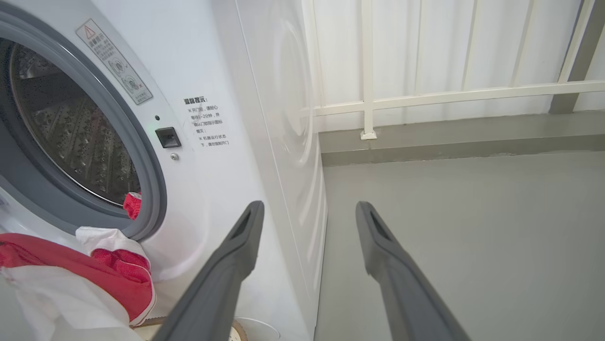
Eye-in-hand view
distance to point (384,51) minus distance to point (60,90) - 0.578 m.
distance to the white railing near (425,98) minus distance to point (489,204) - 0.315 m.
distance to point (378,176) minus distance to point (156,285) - 0.607 m.
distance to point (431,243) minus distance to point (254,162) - 0.432 m.
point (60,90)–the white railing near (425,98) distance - 1.271 m.
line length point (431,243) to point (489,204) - 0.284 m.
